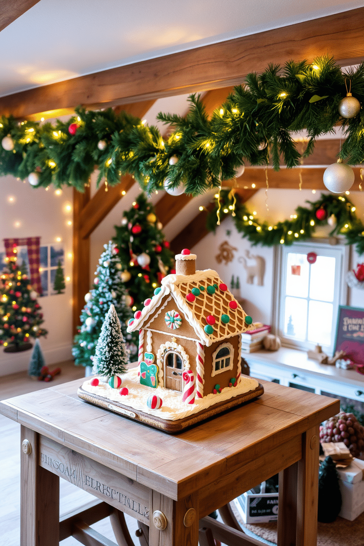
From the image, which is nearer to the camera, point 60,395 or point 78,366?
point 60,395

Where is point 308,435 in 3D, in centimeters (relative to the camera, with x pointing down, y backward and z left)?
(61, -195, -48)

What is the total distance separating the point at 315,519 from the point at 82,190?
260 centimetres

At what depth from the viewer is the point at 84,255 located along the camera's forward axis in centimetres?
595

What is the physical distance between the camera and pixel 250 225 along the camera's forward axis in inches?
225

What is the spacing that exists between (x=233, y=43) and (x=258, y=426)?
1.89 metres

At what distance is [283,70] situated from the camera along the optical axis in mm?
2482

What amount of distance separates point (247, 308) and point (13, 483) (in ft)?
11.0

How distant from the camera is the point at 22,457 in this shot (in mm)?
1996

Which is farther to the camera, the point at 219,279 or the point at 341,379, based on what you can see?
the point at 341,379

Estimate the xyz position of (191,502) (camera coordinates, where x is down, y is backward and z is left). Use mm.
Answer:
(670, -1503, -27)

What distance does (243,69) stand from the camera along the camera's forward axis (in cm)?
256

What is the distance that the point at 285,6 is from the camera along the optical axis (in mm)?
2215

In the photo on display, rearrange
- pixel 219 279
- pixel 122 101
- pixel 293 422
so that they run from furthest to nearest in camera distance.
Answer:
pixel 122 101 → pixel 219 279 → pixel 293 422

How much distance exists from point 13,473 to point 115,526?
51.8 inches

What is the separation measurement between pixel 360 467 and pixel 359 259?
2650 millimetres

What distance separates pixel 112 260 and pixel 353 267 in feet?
7.80

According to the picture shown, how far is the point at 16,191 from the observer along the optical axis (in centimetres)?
533

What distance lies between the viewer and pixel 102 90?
332 centimetres

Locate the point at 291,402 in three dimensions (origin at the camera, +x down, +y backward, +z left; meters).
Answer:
(0.51, -2.02, -0.43)

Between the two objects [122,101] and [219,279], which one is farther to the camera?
[122,101]

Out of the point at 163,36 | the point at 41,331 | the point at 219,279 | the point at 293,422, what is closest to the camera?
the point at 293,422

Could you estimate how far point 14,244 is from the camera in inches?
210
